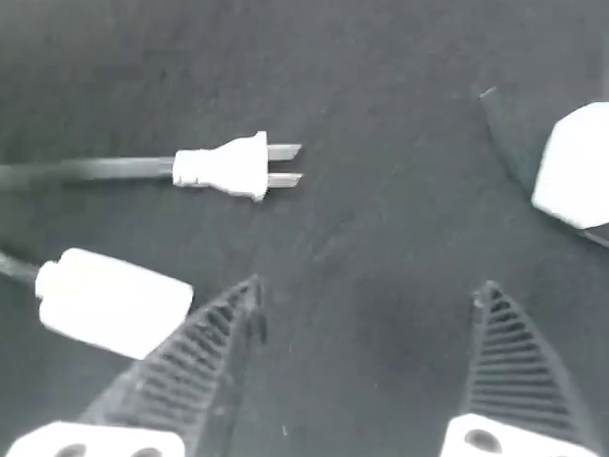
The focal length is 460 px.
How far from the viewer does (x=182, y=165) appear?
19.5 centimetres

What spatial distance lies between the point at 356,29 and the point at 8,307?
187 mm

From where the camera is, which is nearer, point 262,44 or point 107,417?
point 107,417

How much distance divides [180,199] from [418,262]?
105 millimetres

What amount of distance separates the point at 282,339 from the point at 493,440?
12.3 centimetres

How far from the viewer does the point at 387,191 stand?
0.669ft

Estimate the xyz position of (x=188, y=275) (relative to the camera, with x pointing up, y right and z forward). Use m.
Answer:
(-0.019, -0.048, 0.190)

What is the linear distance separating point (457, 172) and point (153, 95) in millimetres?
137

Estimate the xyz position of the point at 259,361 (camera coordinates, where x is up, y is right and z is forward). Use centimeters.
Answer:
(-5.4, -1.9, 19.0)

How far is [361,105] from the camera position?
20.7 cm

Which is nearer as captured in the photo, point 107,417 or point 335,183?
point 107,417

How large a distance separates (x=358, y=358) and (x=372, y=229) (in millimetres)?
54

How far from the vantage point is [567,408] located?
84 millimetres

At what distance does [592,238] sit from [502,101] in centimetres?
7.4

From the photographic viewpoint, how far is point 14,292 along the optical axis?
0.183m

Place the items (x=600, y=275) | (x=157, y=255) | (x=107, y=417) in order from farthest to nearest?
(x=600, y=275) → (x=157, y=255) → (x=107, y=417)

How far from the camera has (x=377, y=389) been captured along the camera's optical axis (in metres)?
0.194

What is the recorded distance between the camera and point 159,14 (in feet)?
0.659

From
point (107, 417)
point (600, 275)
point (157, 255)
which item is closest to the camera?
point (107, 417)

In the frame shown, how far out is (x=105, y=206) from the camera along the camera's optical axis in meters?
0.190

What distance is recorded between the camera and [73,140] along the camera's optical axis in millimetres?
191

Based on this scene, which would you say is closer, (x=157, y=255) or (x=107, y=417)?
(x=107, y=417)

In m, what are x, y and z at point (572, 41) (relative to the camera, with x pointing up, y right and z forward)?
(0.090, 0.129, 0.224)
